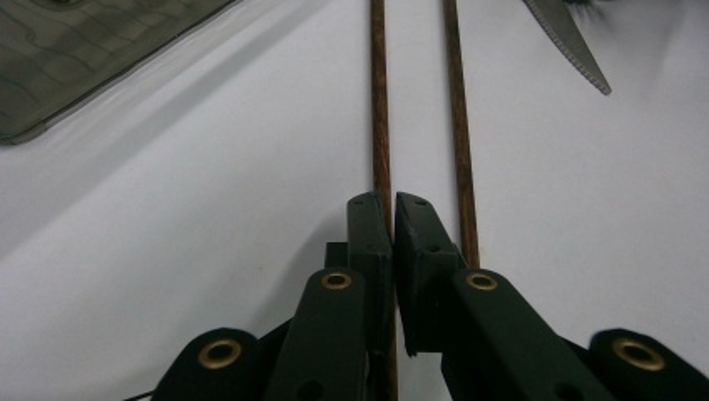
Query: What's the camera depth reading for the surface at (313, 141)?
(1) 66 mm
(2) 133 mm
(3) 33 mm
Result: 2
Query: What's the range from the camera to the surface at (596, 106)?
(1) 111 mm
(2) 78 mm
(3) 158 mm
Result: 3
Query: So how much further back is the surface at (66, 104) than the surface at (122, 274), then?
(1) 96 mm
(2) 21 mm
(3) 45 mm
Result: 2
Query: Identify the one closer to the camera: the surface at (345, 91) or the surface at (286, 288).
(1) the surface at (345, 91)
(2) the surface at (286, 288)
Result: 2
